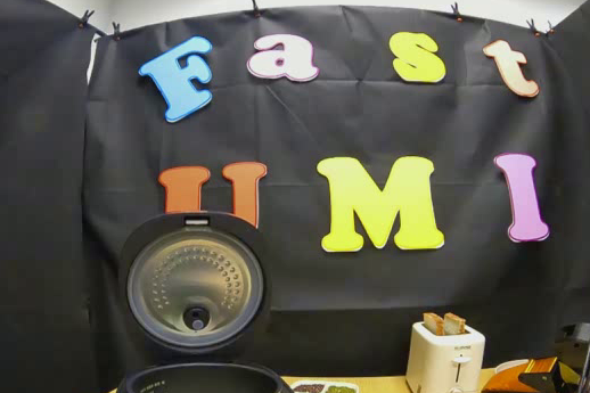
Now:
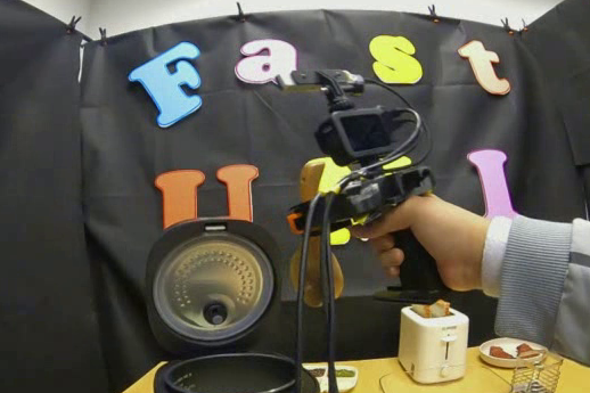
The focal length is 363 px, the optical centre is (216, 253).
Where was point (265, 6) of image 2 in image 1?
[281, 1]
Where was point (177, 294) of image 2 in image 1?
[154, 294]
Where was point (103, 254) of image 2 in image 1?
[102, 251]
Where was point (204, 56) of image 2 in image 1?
[216, 50]
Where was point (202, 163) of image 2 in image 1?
[208, 159]
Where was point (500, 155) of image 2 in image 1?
[529, 160]
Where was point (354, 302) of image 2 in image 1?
[360, 315]
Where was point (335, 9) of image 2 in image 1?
[354, 5]
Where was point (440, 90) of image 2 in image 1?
[464, 90]
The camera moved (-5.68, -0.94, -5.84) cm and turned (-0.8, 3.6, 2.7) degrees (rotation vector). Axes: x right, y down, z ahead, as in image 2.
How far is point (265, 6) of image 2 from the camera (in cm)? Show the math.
In image 1: (281, 1)
Lens distortion: too large to triangulate
Depth ≈ 109.3 cm
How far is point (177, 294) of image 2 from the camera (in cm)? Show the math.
In image 1: (154, 294)
Lens distortion: small
Corrected for the turn = (154, 294) rotated by (0.8, -3.6, -2.7) degrees = (132, 293)
Parallax in x = 132 - 177 = -45 px
Pixels from centre = 132 - 216 = -84 px
Depth = (focal length * move right - pixels from centre * move ahead) / parallax = (363 * (-5.68) - (-84) * (-5.84)) / (-45) = (-2061.84 - 490.56) / (-45) = -2552.4 / (-45) = 56.7 cm
